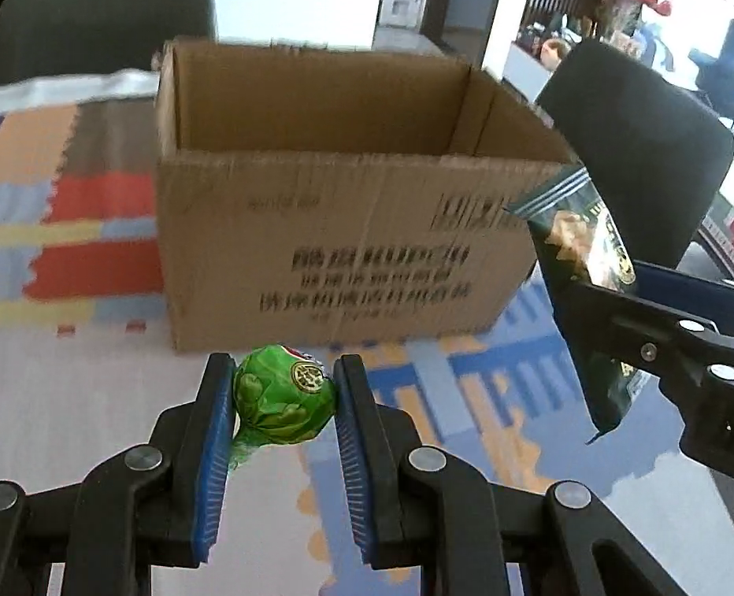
- which of point [6, 466] and point [457, 452] does the camera see from farther away
- Point [457, 452].
- closer to camera: point [261, 594] or point [202, 402]?
- Should be point [202, 402].
- Give the 3D distance separating point [331, 443] and point [202, 402]. Give it in millimeters. No need to be exact.
- Best guess: 195 millimeters.
- Guess how far point [424, 409] is from the lens. Give it in millimeters. No need to be exact.
- 306 millimeters, roughly.
- What is the depth value of point [312, 27] in millimeters? No need to be exact.
- Around 1261 millimeters.
- Is point [331, 443] less than 140 millimeters out from the lens? Write 1 for yes and 0 for no.
- 0
- how far is point [424, 409] from point [261, 594] in real life
Give it in millimeters. No need to be exact.
- Estimated: 152 millimeters.
- Between point [457, 452] and point [6, 466], how far is it in millimeters? No need to be exact.
- Roughly 270 millimeters in a straight line.
